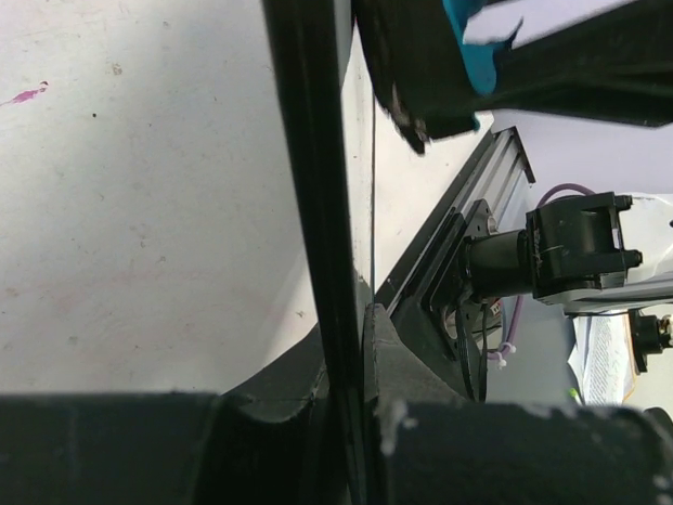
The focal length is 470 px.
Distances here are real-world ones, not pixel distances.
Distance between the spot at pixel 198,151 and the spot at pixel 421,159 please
Roughly 24 cm.

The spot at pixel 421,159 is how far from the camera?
Around 44 cm.

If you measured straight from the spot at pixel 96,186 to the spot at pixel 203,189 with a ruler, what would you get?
Somewhere around 5 cm.

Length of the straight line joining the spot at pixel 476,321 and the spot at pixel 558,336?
About 30 cm, straight-line.

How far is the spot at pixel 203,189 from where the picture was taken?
Looks like 25 cm.

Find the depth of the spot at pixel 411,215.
It's about 41 cm away.

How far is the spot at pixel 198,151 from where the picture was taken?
Close to 25 cm.

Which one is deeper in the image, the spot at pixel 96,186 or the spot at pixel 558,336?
I think the spot at pixel 558,336.

